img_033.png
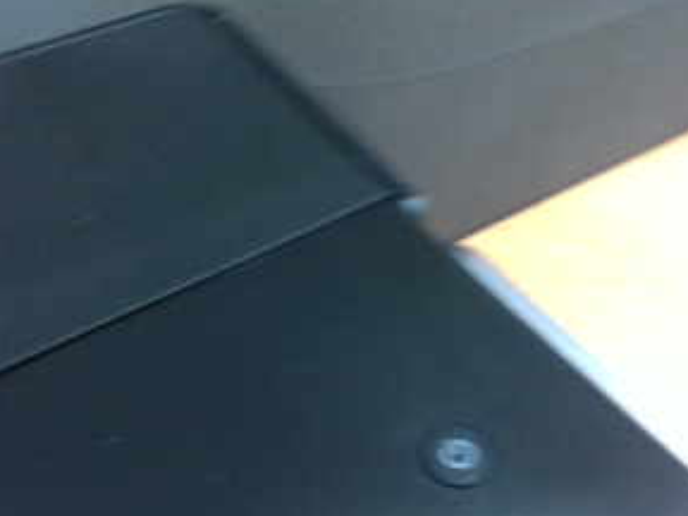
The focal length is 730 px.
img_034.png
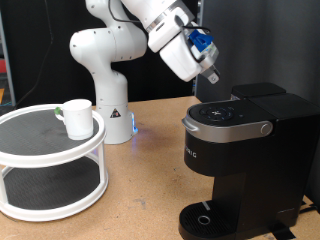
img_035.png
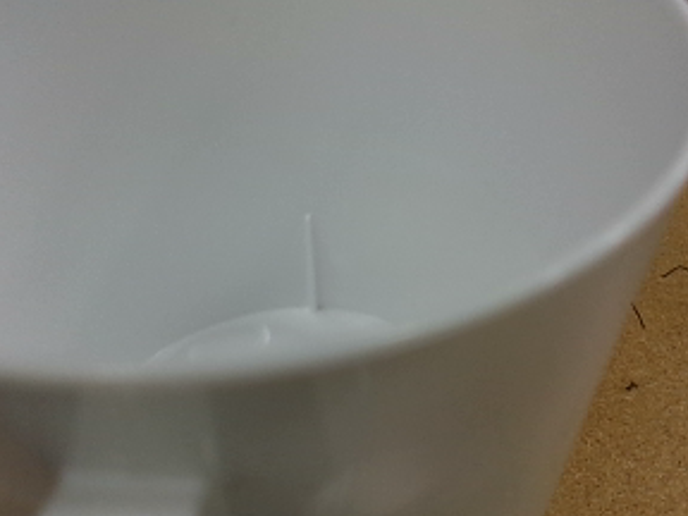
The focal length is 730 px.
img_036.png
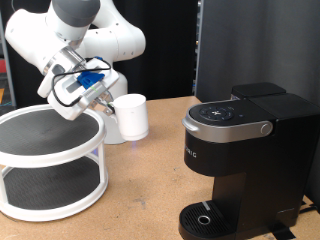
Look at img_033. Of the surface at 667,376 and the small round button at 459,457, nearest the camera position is the small round button at 459,457.
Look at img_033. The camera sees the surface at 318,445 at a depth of 12.8 cm.
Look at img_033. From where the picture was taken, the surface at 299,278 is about 15.7 cm away.
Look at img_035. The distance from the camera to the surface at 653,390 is 41.4 cm.
